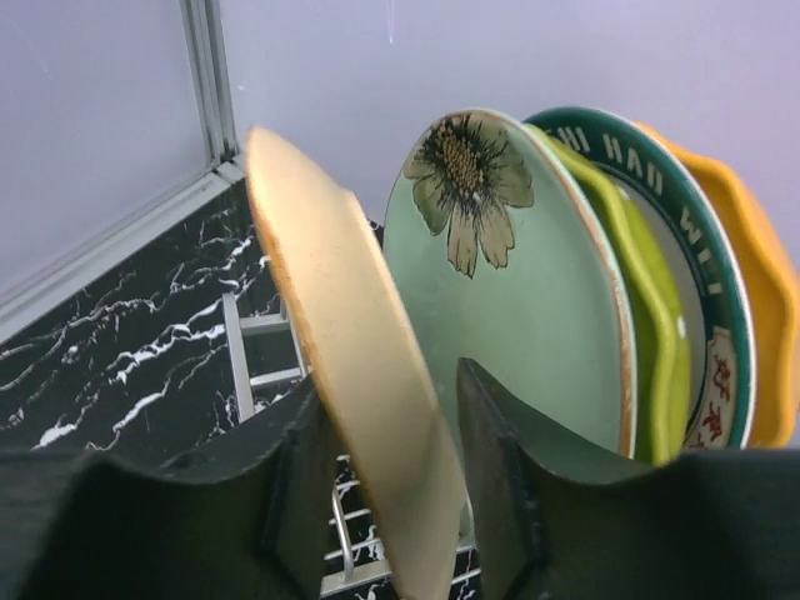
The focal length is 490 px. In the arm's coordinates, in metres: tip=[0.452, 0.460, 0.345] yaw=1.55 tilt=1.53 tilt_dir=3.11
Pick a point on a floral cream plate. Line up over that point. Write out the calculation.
Floral cream plate: at (498, 250)
Going straight down, the gripper lands at: (399, 369)
Gap right in the image ≈ 0.042 m
Gap up in the image ≈ 0.066 m
Image right, in the arm's axes = (cos(yaw), sin(yaw)) = (cos(1.55), sin(1.55)) = (0.021, 1.000)
Image up, in the arm's axes = (-sin(yaw), cos(yaw)) = (-1.000, 0.021)
Move = gap right * image right + gap up * image up = 0.042 * (0.021, 1.000) + 0.066 * (-1.000, 0.021) = (-0.065, 0.043) m
Target = tip + move = (0.452, 0.460) + (-0.065, 0.043) = (0.387, 0.503) m
Distance to move = sqrt((-0.065)^2 + 0.043^2) = 0.078 m
Lined up to begin with (within 0.02 m)? 0.078 >= 0.02, so no
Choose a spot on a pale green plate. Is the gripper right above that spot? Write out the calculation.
Pale green plate: at (663, 344)
Going straight down, the gripper lands at: (399, 369)
Gap right in the image ≈ 0.078 m
Gap up in the image ≈ 0.006 m
Image right, in the arm's axes = (cos(yaw), sin(yaw)) = (cos(1.55), sin(1.55)) = (0.021, 1.000)
Image up, in the arm's axes = (-sin(yaw), cos(yaw)) = (-1.000, 0.021)
Move = gap right * image right + gap up * image up = 0.078 * (0.021, 1.000) + 0.006 * (-1.000, 0.021) = (-0.004, 0.078) m
Target = tip + move = (0.452, 0.460) + (-0.004, 0.078) = (0.448, 0.538) m
Distance to move = sqrt((-0.004)^2 + 0.078^2) = 0.078 m
Lined up (within 0.02 m)? 0.078 >= 0.02, so no
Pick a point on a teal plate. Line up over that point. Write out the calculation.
Teal plate: at (688, 228)
Going straight down, the gripper lands at: (399, 369)
Gap right in the image ≈ 0.093 m
Gap up in the image ≈ 0.046 m
Image right, in the arm's axes = (cos(yaw), sin(yaw)) = (cos(1.55), sin(1.55)) = (0.021, 1.000)
Image up, in the arm's axes = (-sin(yaw), cos(yaw)) = (-1.000, 0.021)
Move = gap right * image right + gap up * image up = 0.093 * (0.021, 1.000) + 0.046 * (-1.000, 0.021) = (-0.044, 0.094) m
Target = tip + move = (0.452, 0.460) + (-0.044, 0.094) = (0.408, 0.554) m
Distance to move = sqrt((-0.044)^2 + 0.094^2) = 0.104 m
Lined up to begin with (within 0.02 m)? 0.104 >= 0.02, so no
